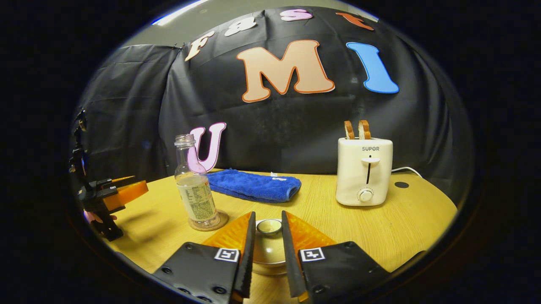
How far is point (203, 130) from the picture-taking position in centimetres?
65.6

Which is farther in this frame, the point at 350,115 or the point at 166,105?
the point at 166,105

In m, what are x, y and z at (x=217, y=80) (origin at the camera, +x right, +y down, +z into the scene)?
(-0.277, -0.438, 0.569)

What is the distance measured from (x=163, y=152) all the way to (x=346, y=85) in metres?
1.188

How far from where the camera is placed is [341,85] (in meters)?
0.410

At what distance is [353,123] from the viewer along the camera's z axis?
0.440 meters

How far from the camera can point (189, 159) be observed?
0.719 feet

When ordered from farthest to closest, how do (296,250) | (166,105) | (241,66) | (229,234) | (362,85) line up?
1. (166,105)
2. (241,66)
3. (362,85)
4. (229,234)
5. (296,250)

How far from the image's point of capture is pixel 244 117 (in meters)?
0.593

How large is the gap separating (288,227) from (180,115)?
34.24 inches

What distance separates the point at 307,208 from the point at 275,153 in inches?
13.52

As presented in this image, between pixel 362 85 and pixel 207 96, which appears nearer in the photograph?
pixel 362 85

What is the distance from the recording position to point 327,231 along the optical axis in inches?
7.94

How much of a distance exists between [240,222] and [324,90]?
0.535 metres

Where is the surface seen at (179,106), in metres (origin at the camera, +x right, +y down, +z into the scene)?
(-0.567, -0.343, 0.656)

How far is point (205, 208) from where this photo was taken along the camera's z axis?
21.9 centimetres

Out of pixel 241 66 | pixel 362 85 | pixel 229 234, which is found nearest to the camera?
pixel 229 234

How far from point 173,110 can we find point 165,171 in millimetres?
554

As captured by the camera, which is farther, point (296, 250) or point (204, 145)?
point (204, 145)

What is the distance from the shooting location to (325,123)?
19.18 inches

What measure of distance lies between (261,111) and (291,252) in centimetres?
57.2

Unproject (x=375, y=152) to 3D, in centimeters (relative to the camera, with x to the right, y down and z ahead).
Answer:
(21.0, -0.6, 21.6)

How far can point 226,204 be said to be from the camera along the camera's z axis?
33.7 cm
